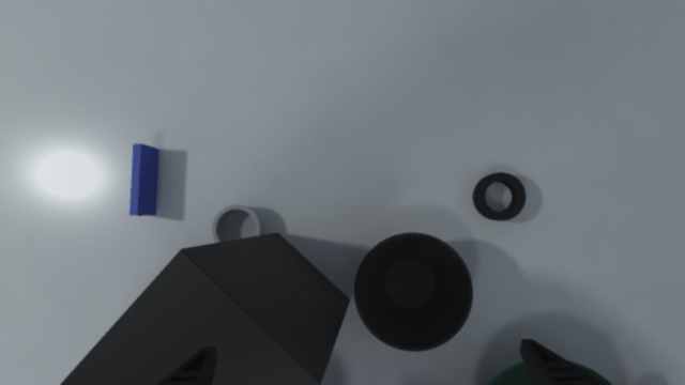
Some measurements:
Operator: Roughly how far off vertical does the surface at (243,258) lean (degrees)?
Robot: About 0°.
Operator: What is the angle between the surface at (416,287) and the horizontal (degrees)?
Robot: About 0°.
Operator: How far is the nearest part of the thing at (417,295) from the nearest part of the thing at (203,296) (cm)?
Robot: About 1 centimeter.
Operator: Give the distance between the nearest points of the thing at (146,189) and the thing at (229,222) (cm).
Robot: About 8 centimeters.
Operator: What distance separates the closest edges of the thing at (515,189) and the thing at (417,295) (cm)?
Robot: About 6 centimeters.
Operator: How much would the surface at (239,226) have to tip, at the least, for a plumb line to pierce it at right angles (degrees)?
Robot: About 0°.
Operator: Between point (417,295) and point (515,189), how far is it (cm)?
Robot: About 15 centimeters.
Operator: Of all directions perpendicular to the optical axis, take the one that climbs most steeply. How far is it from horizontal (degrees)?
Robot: About 6°.
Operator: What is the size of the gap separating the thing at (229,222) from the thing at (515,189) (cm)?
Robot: About 23 centimeters.
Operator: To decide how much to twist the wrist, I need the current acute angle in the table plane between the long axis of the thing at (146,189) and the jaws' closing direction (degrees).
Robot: About 87°.
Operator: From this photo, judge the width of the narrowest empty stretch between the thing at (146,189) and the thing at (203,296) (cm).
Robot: About 12 centimeters.
